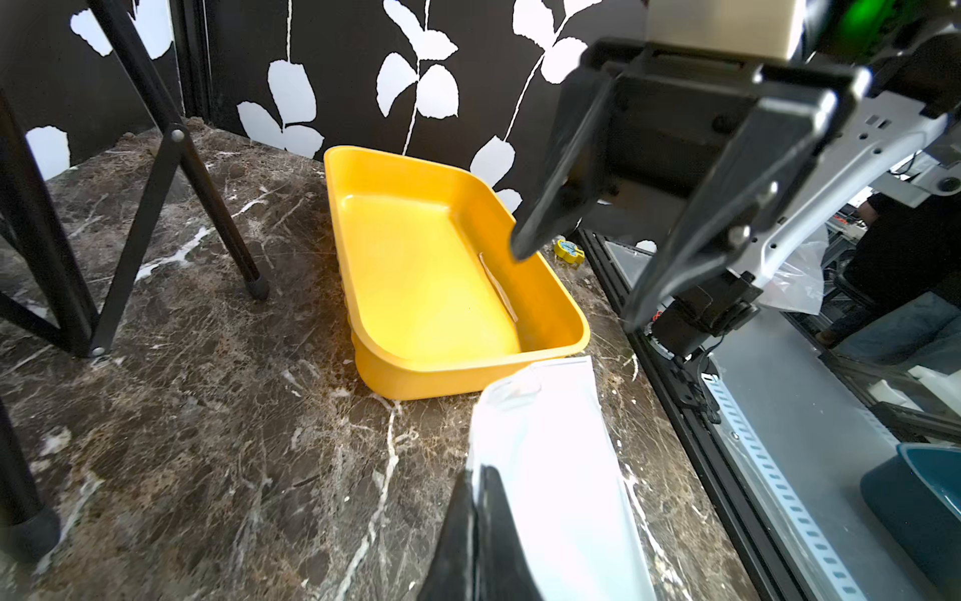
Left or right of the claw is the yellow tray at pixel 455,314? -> left
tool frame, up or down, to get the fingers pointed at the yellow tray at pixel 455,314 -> down
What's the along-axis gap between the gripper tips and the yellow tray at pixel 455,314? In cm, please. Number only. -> 29.2
